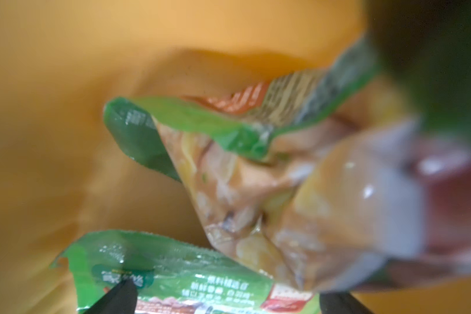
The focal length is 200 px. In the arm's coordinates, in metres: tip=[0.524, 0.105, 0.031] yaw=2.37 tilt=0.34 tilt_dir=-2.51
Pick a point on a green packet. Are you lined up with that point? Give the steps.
Green packet: pixel (208, 305)
Spot straight below the gripper: (227, 287)
Error right in the image ≈ -0.009 m
Error up in the image ≈ -0.013 m
Image right, in the arm's axes = (cos(yaw), sin(yaw)) = (cos(2.37), sin(2.37)) = (-0.717, 0.697)
Image up, in the arm's axes = (-sin(yaw), cos(yaw)) = (-0.697, -0.717)
Move = error right × image right + error up × image up = -0.009 × (-0.717, 0.697) + (-0.013) × (-0.697, -0.717) = (0.016, 0.003) m
Target = tip + move = (0.524, 0.105) + (0.016, 0.003) = (0.540, 0.108) m
Distance to move = √(0.016² + 0.003²) = 0.016 m
Lined up (within 0.02 m)? 0.016 < 0.02, so yes
